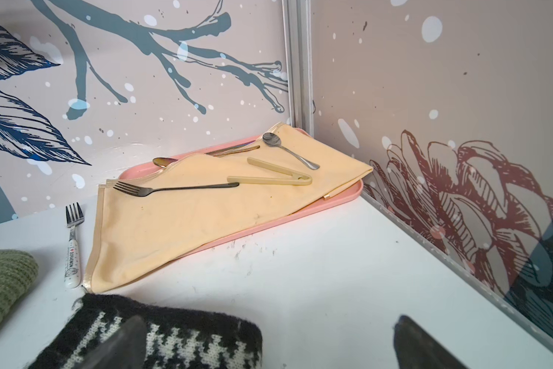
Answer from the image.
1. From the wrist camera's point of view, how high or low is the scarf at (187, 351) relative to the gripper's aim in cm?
down 9.5
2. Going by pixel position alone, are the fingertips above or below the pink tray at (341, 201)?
below
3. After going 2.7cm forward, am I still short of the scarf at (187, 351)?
yes
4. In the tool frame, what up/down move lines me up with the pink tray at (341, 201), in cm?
down 9.0
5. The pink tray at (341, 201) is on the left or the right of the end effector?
right
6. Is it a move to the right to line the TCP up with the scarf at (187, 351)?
no
